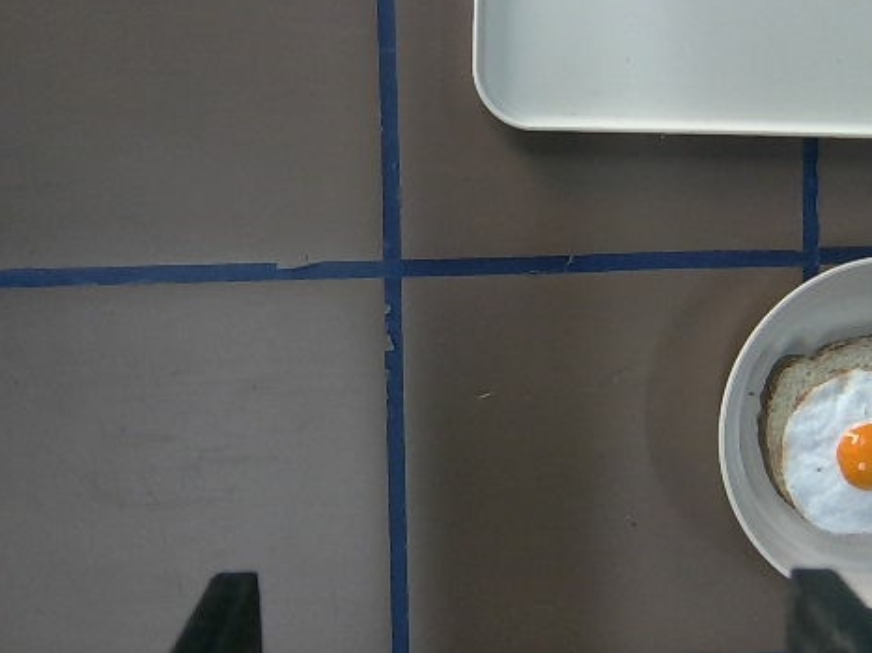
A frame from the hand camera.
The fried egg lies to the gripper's right.
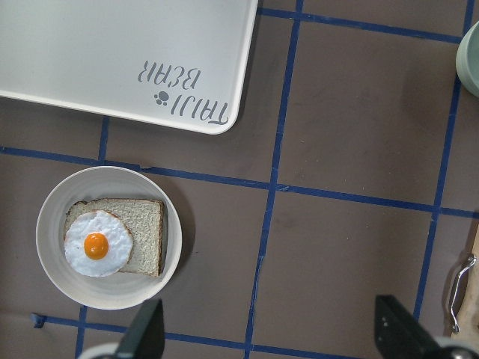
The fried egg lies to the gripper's left.
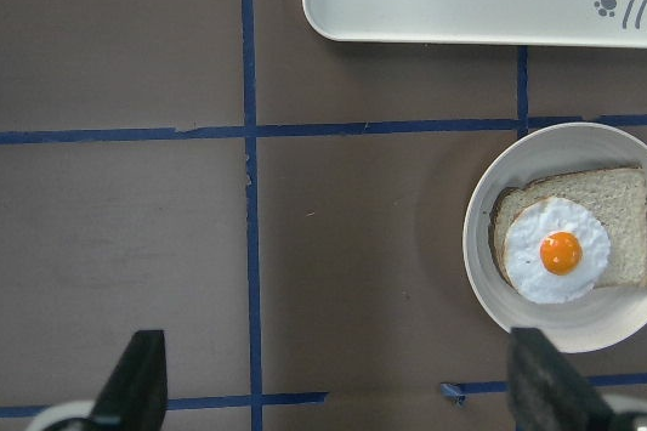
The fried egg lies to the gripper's right.
